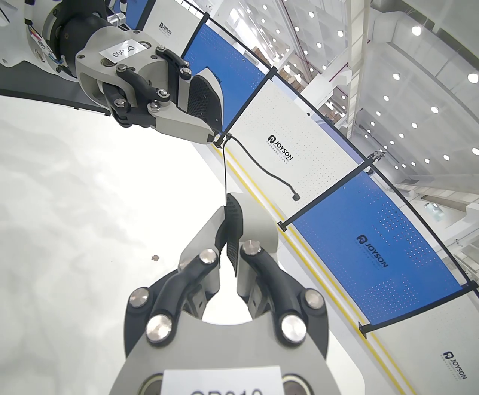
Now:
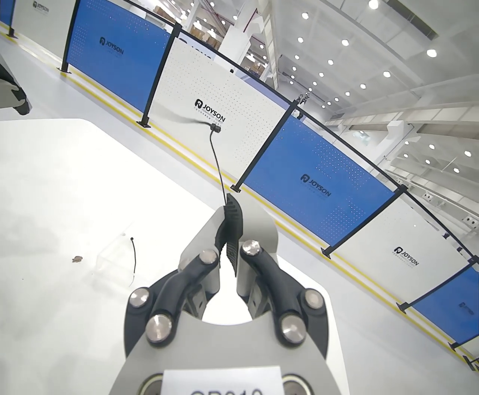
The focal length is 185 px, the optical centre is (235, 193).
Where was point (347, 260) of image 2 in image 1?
[386, 347]
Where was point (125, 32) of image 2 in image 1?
[227, 66]
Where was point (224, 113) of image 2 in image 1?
[293, 152]
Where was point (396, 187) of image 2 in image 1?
[464, 280]
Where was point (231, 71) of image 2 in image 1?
[308, 114]
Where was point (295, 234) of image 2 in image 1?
[332, 297]
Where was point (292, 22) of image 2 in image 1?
[381, 80]
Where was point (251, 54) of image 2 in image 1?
[331, 103]
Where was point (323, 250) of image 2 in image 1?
[360, 325]
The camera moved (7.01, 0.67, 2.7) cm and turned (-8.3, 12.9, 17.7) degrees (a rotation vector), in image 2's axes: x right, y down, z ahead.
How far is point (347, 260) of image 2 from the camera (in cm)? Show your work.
In image 1: (386, 347)
Lens distortion: too large to triangulate
Depth by eye ≈ 215.3 cm
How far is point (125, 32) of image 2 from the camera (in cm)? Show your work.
In image 1: (227, 66)
Lens distortion: too large to triangulate
Depth by eye ≈ 148.5 cm
